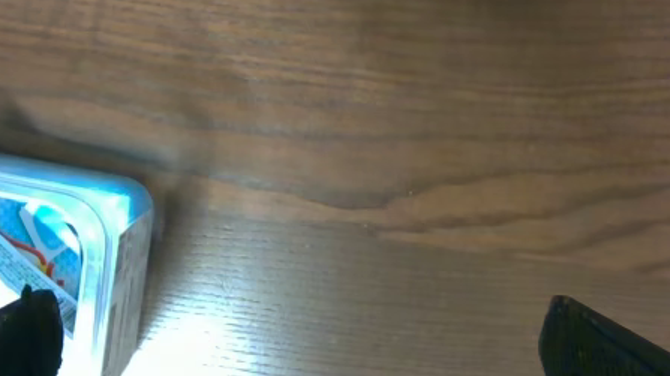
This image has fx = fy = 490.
<question>Estimate the distance from the camera to the spot at (x=174, y=77). (in inches) Number only.</question>
<answer>10.0</answer>
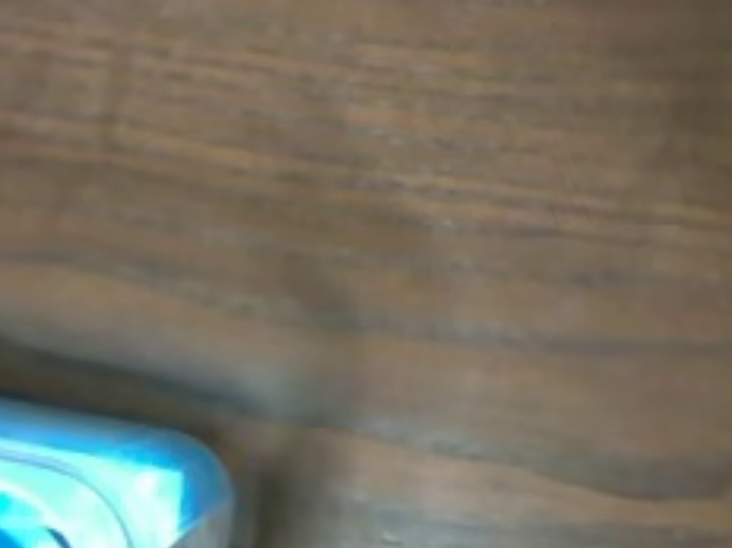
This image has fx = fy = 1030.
<question>Estimate the distance from the camera to the spot at (x=457, y=204). (in inches) Number only.</question>
<answer>10.5</answer>
